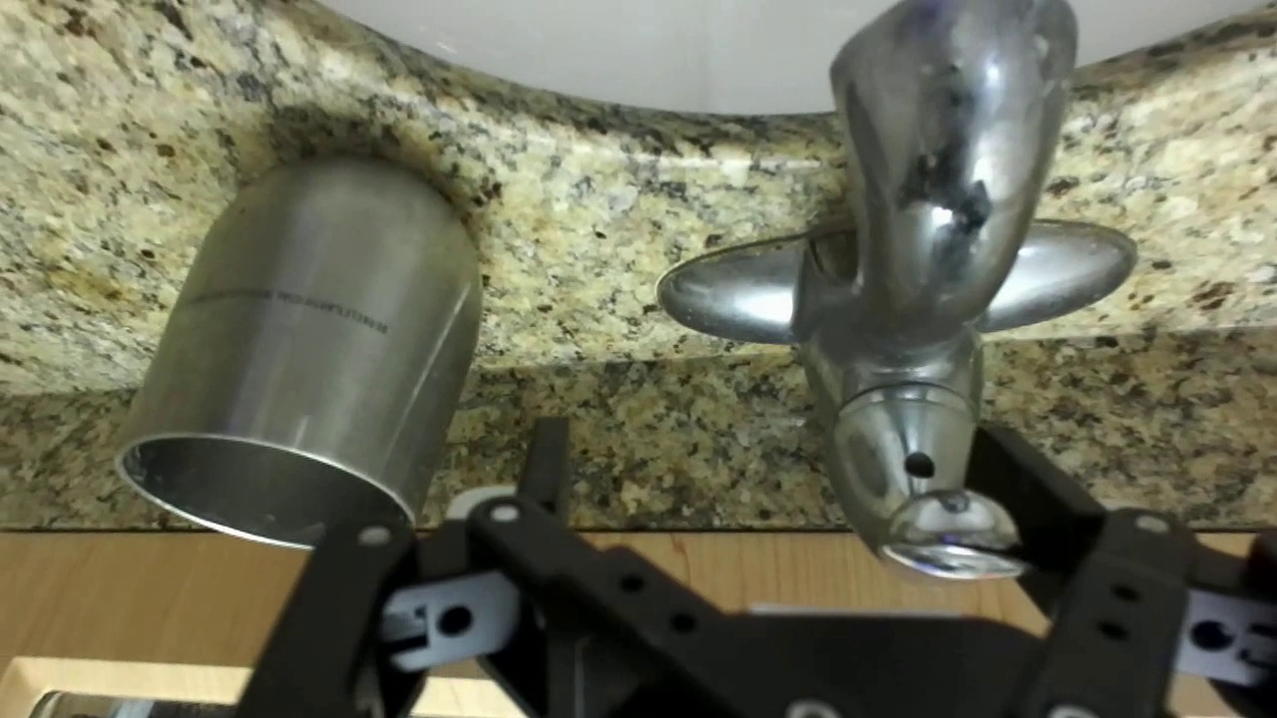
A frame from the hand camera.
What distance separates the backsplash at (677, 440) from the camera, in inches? Roughly 11.5 inches from the viewpoint.
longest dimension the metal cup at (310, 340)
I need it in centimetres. It's about 12.5 centimetres long.
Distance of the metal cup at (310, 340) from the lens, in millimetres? Its depth is about 185 millimetres.
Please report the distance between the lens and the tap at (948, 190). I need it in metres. That's 0.133 metres.
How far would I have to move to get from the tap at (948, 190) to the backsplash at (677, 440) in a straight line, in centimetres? Roughly 17.7 centimetres.
